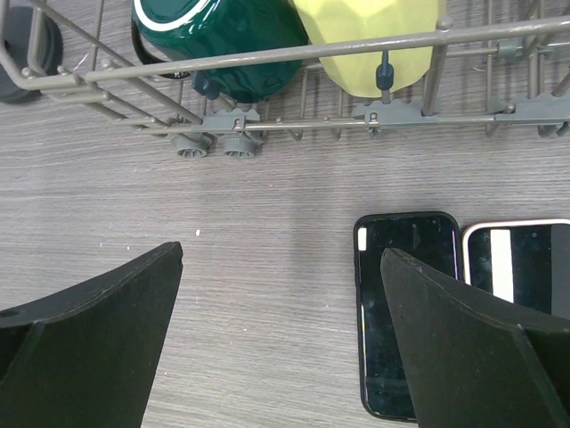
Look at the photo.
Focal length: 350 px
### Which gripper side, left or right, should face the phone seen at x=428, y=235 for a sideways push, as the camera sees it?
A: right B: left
A

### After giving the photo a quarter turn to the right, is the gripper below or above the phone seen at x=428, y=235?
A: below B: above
B

